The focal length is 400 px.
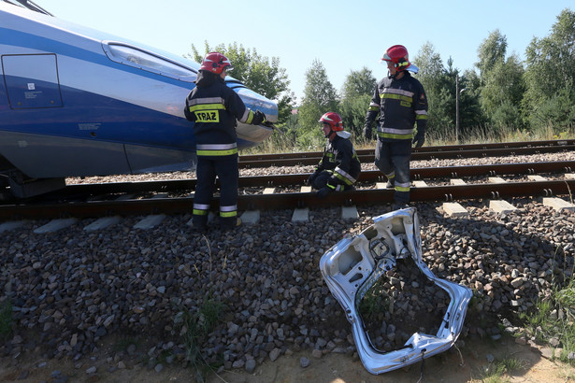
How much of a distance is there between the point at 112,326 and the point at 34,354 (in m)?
0.64

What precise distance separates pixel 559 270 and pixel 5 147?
21.0 feet

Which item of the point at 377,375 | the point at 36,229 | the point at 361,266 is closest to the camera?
the point at 377,375

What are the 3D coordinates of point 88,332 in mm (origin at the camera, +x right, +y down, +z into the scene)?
(-1685, 1190, 3344)

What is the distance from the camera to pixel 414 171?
21.8ft

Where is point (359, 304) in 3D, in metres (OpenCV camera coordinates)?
(0.60, 0.95, 3.31)

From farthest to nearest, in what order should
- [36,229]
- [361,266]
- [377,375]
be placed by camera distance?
[36,229], [361,266], [377,375]

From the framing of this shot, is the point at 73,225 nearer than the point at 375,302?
No

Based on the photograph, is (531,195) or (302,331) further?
(531,195)

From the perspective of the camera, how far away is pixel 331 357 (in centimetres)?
302

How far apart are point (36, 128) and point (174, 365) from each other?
3.67 metres

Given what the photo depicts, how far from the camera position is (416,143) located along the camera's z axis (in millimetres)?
5020

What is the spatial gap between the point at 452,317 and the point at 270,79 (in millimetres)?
49430

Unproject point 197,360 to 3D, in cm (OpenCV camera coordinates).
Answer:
(-70, 131, 306)

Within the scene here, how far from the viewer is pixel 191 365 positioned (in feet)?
9.98

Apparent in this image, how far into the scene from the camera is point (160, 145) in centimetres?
522

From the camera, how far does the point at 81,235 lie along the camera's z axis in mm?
4766

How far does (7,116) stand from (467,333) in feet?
18.5

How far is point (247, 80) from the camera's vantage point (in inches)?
1822

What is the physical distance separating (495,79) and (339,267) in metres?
60.9

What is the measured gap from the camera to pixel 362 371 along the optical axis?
9.43ft

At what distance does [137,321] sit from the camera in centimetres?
339

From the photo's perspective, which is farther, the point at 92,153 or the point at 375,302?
the point at 92,153
